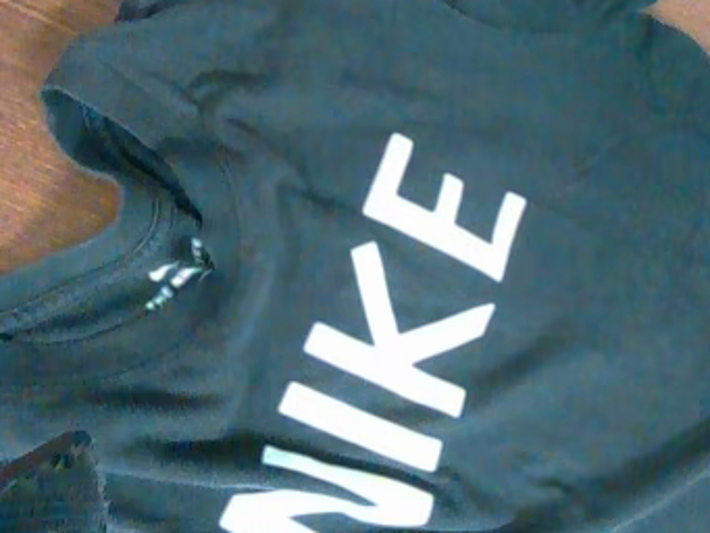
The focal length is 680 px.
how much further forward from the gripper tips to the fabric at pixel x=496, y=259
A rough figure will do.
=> 24 cm.
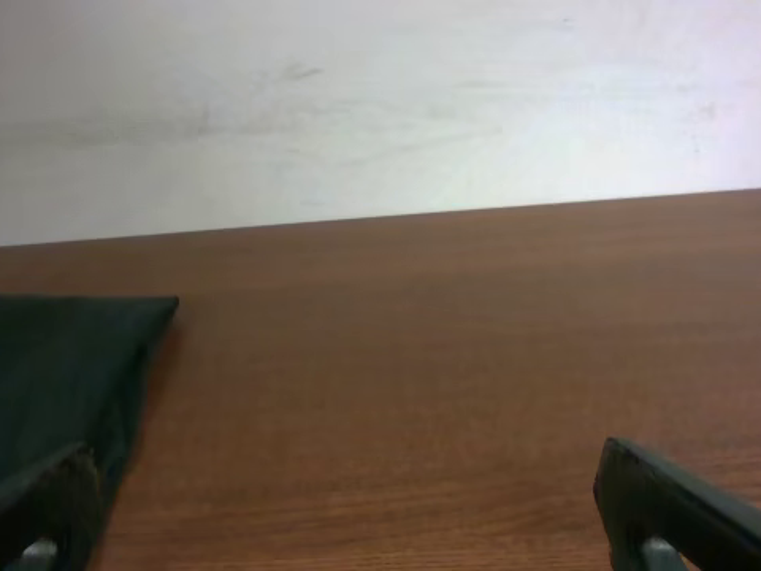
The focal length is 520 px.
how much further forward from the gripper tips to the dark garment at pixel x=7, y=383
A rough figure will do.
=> 22 cm.
